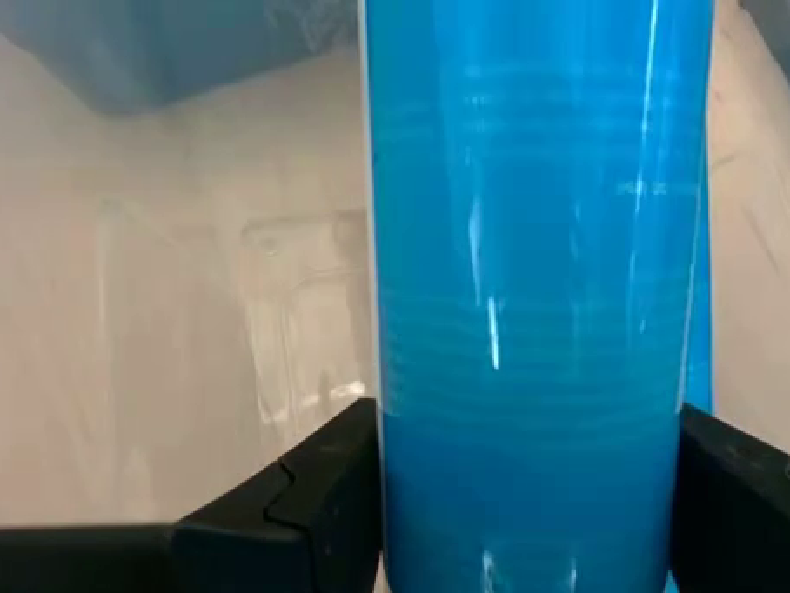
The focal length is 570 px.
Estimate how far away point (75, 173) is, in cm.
20.8
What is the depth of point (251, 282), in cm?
21.3
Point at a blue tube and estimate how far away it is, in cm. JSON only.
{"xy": [536, 96], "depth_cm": 6.2}
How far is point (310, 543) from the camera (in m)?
0.06
